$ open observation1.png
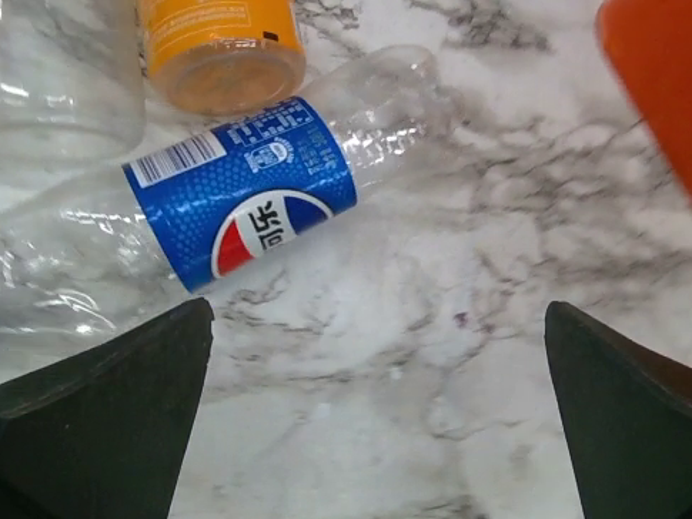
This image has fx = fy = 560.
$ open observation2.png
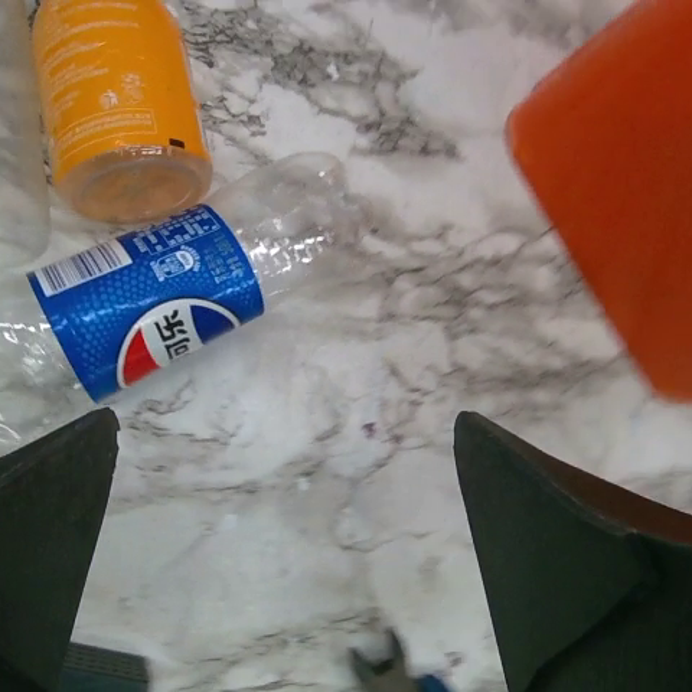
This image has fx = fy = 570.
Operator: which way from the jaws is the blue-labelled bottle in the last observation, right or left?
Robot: left
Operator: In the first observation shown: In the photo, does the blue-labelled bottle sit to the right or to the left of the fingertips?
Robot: left
